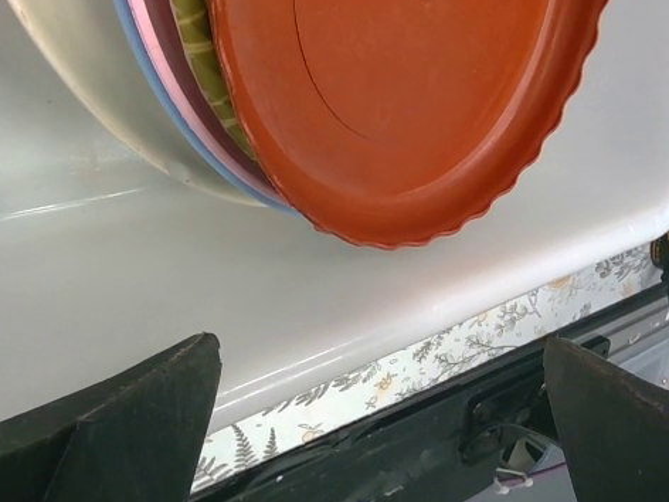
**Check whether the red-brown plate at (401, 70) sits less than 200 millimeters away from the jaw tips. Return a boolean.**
true

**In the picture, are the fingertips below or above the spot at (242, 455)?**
above

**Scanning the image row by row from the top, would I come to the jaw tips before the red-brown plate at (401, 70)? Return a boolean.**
false

